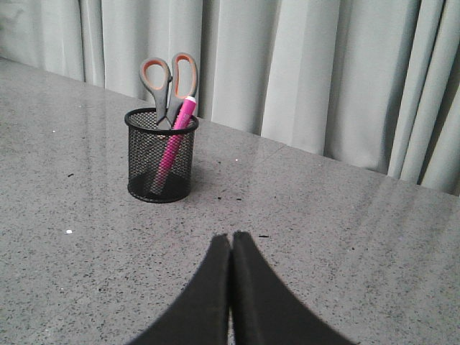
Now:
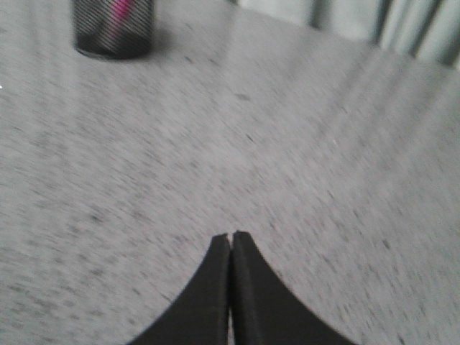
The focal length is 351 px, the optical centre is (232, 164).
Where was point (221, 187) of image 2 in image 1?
hidden
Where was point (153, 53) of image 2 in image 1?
[191, 194]
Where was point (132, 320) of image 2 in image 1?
out of view
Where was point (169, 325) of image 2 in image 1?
on the gripper
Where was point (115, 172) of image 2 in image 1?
hidden
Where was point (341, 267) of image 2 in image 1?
out of view
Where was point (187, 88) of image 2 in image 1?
[217, 229]
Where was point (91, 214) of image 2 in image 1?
out of view
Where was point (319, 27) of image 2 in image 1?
[331, 154]
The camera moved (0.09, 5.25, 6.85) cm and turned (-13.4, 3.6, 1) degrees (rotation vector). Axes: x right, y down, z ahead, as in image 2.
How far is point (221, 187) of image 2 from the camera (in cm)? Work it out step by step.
Match in image 1: hidden, so can't triangulate
Depth ≈ 23.1 cm
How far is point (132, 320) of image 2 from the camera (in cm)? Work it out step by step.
Match in image 1: out of view, so can't triangulate
Depth ≈ 15.3 cm
